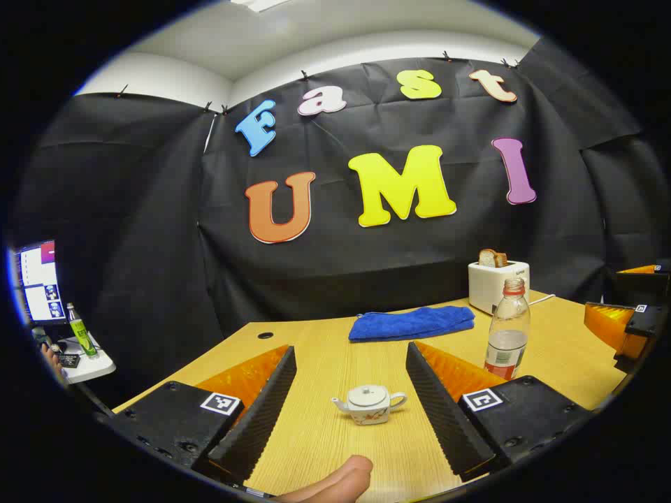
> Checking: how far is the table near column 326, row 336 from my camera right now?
23.7 in
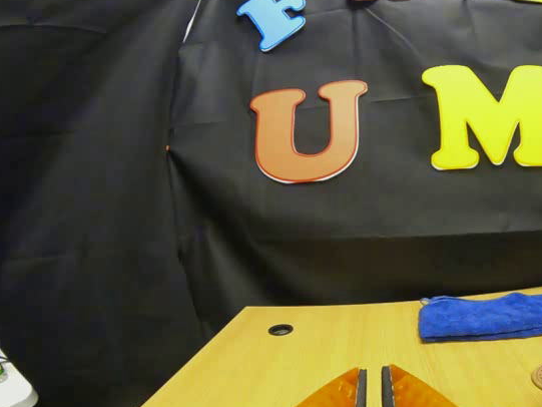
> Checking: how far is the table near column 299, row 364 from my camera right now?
17.8 in
